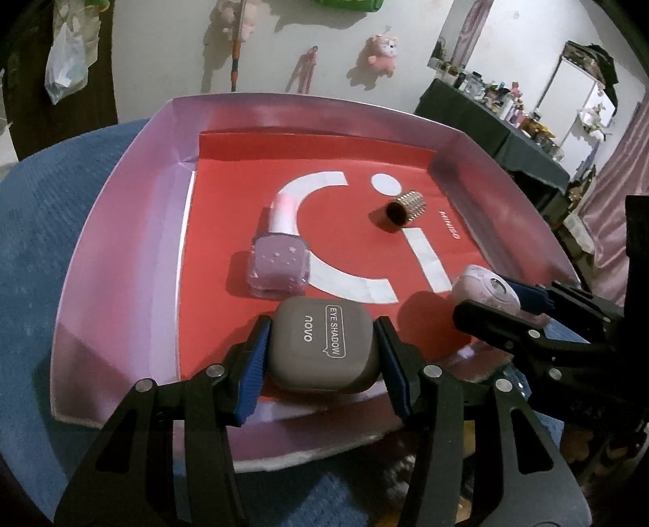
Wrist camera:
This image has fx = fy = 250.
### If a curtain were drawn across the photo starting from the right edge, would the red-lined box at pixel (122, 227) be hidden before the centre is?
no

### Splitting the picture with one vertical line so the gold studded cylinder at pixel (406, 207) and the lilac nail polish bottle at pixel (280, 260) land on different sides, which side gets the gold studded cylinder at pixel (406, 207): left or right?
right

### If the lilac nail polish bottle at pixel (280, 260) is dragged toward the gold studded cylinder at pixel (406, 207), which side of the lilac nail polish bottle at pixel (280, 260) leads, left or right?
right

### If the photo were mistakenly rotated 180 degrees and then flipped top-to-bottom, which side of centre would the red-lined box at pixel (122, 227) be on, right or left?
right

